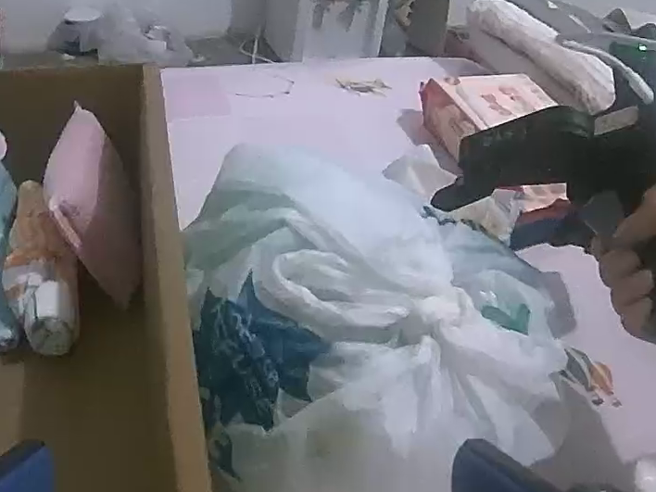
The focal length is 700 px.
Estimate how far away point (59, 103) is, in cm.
43.1
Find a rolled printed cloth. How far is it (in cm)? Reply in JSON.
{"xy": [44, 286], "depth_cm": 37.7}
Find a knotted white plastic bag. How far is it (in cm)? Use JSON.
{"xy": [368, 342], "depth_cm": 29.9}
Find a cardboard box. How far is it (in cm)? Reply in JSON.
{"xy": [169, 249], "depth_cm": 28.2}
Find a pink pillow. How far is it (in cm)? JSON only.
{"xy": [94, 203], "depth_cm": 37.8}
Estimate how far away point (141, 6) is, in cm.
181.9
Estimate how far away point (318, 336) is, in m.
0.295
